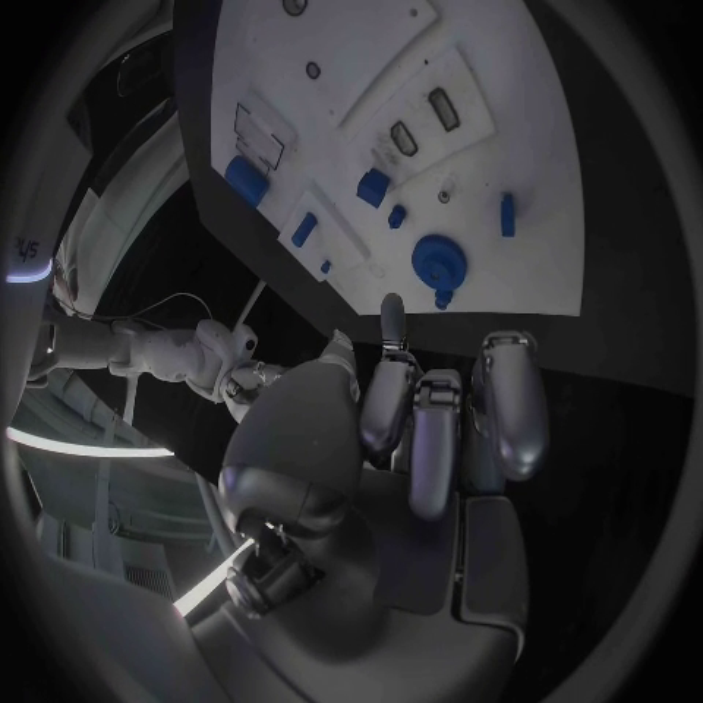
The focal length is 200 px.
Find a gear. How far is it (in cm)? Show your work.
Location: (440, 264)
Endpoints: (419, 240), (460, 284)
Size in the image = √((460 − 419)² + (284 − 240)²) = 60 px
Physical size ≈ 5.9 cm
Distance from the camera = focal length × physical size / size in the image = 200 × 5.9 / 60 = 19.7 cm
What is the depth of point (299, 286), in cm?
53.3
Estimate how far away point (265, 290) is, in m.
1.56
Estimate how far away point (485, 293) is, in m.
0.20
